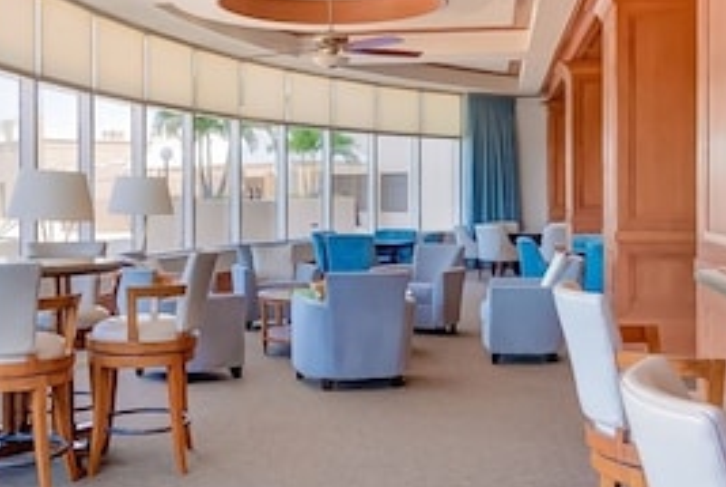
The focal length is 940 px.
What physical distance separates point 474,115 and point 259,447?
424 inches

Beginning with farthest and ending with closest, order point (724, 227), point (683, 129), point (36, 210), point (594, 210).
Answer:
1. point (594, 210)
2. point (683, 129)
3. point (36, 210)
4. point (724, 227)

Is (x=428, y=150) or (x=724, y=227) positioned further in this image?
(x=428, y=150)

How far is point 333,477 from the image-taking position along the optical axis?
4.38 metres

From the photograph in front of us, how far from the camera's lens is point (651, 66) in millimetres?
6266

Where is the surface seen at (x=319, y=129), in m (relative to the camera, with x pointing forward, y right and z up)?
(12.55, -0.60, 1.55)

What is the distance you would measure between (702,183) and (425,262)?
17.5ft

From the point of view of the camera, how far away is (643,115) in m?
6.27

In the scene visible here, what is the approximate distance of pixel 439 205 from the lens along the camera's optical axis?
1519cm

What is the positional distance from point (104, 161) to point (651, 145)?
4.71 meters

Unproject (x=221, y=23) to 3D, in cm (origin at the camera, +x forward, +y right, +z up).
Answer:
(875, -135, 210)

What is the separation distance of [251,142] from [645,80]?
585 cm

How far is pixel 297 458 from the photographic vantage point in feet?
15.4

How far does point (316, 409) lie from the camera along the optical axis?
5.78m

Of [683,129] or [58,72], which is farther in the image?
[58,72]

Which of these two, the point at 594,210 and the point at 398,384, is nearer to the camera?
the point at 398,384

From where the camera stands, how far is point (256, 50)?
32.6 ft

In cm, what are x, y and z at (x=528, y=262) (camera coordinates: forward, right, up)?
(961, 166, -17)

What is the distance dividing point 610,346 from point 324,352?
150 inches

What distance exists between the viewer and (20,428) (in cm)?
475

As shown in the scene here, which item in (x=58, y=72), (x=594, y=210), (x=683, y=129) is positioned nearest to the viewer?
(x=683, y=129)

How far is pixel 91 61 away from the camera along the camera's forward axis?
7.95 m

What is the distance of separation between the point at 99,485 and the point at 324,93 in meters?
9.04
